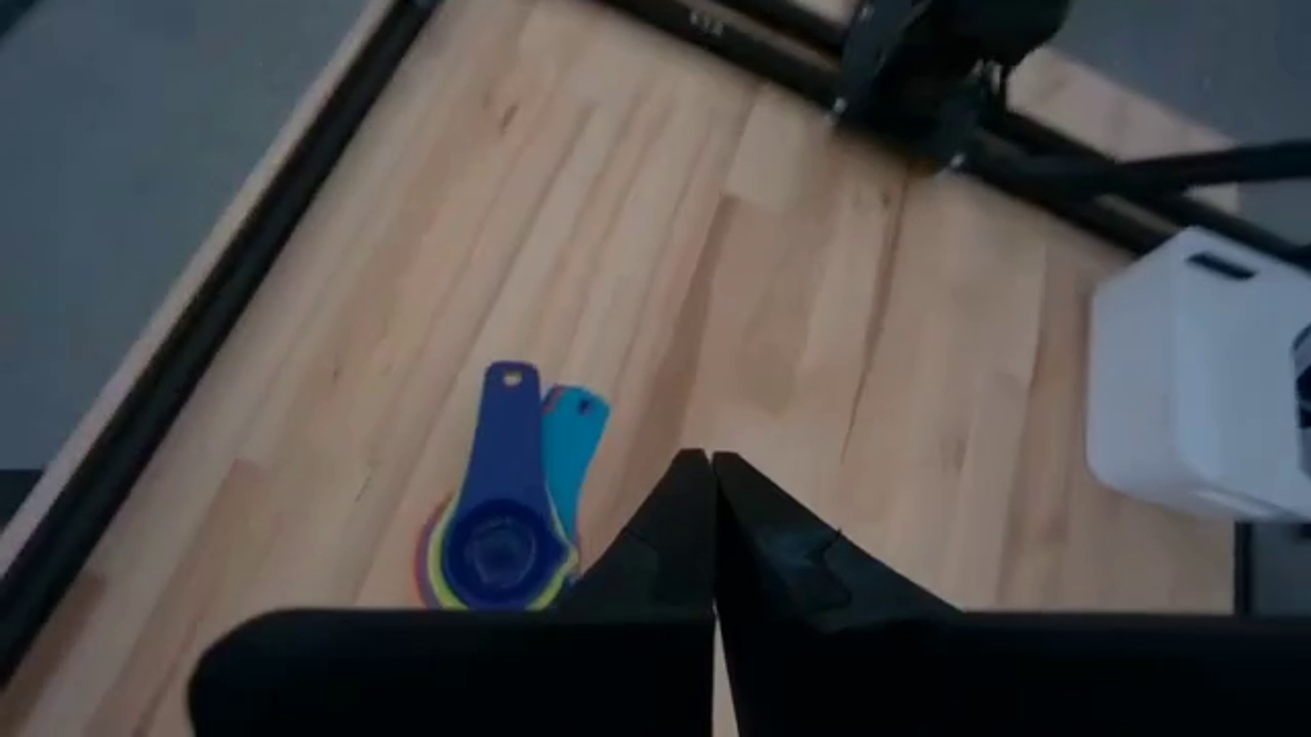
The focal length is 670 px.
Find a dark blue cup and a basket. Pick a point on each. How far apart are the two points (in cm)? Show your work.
Dark blue cup: at (502, 537), depth ≈ 33.0 cm
Basket: at (1209, 379), depth ≈ 48.4 cm
Difference in the image plane ≈ 49.0 cm
Depth difference = 48.4 − 33.0 = 15.4 cm
Distance = √(difference in the image plane² + depth difference²) = √(49.0² + 15.4²) = 51.4 cm
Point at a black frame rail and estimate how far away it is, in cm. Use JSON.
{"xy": [226, 308], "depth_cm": 37.8}
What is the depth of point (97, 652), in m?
0.325
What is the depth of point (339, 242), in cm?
41.2
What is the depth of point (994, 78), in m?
0.507
